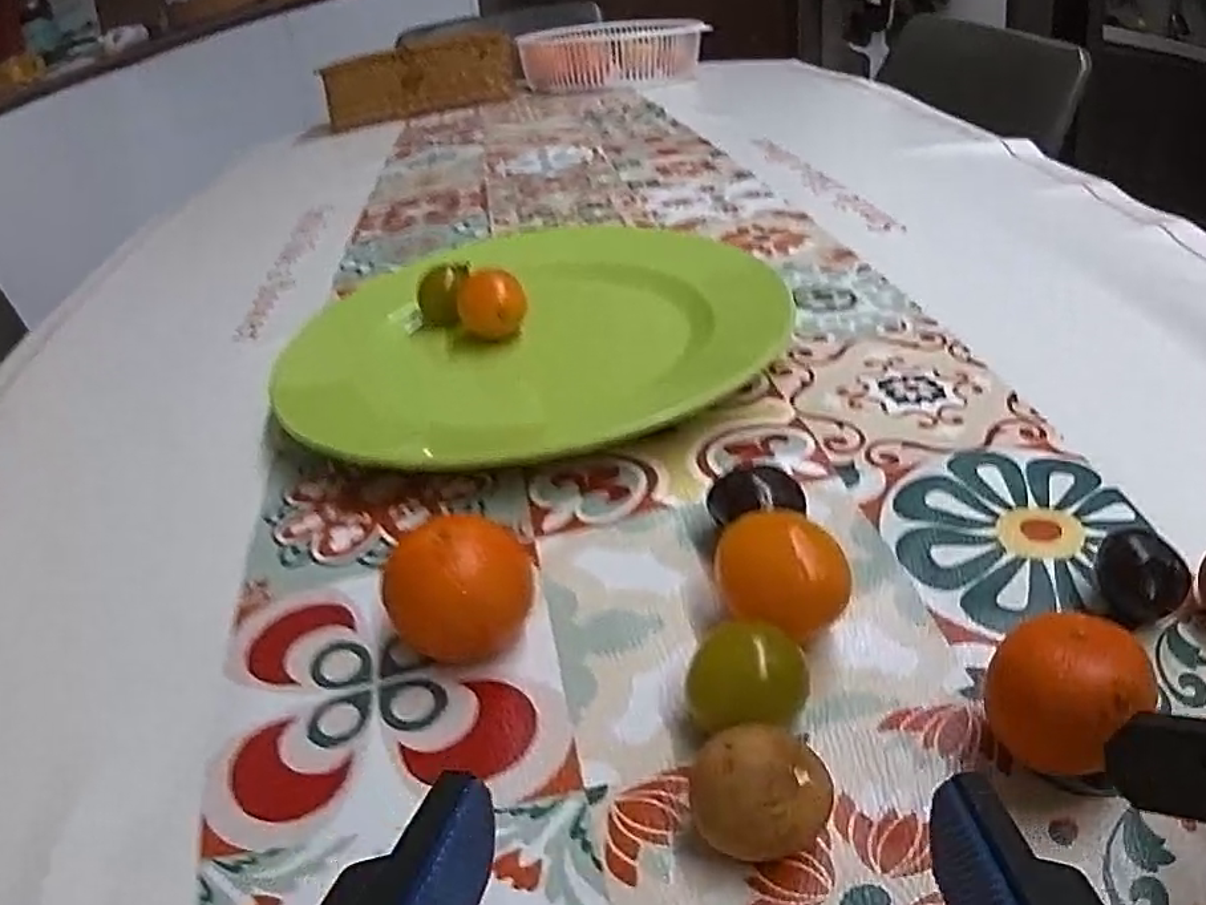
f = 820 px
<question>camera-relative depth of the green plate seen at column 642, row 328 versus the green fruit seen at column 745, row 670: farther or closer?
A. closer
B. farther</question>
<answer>B</answer>
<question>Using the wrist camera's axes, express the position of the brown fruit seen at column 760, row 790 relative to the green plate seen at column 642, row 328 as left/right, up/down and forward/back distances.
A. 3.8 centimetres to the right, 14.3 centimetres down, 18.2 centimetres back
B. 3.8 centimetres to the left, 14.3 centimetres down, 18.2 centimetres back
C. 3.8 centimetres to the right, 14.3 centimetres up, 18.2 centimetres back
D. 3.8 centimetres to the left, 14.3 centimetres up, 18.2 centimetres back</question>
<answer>A</answer>
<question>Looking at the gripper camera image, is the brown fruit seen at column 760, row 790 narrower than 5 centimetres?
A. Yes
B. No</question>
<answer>A</answer>
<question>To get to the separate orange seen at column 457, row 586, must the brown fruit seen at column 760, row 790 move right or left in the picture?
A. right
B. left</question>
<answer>B</answer>
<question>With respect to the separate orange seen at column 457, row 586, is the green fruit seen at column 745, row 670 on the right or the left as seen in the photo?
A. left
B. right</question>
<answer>B</answer>
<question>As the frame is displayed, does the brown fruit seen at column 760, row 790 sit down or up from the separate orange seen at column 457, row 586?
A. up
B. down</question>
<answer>B</answer>
